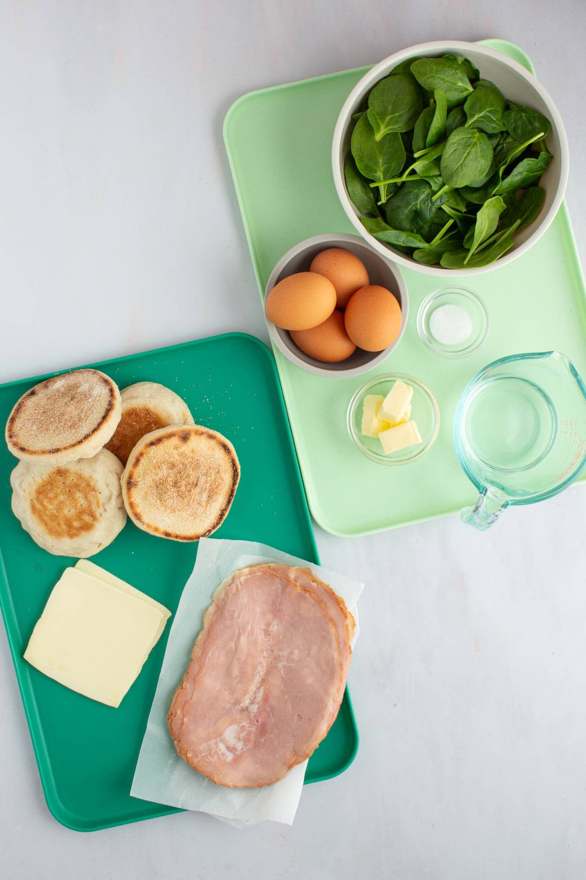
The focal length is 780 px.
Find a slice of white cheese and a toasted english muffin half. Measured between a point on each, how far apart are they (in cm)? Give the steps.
Slice of white cheese: at (95, 635), depth: about 63.3 cm
Toasted english muffin half: at (180, 481), depth: about 60.9 cm
Difference in the image plane: about 14.5 cm
Depth difference = 63.3 - 60.9 = 2.4 cm
Distance = sqrt(difference in the image plane^2 + depth difference^2) = sqrt(14.5^2 + 2.4^2) = 14.7 cm
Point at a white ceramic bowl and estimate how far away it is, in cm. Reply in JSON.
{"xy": [513, 92], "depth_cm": 57.9}
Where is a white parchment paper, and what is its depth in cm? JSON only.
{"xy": [183, 635], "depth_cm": 63.7}
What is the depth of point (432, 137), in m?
0.553
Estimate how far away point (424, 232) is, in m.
0.584
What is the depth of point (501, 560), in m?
0.663
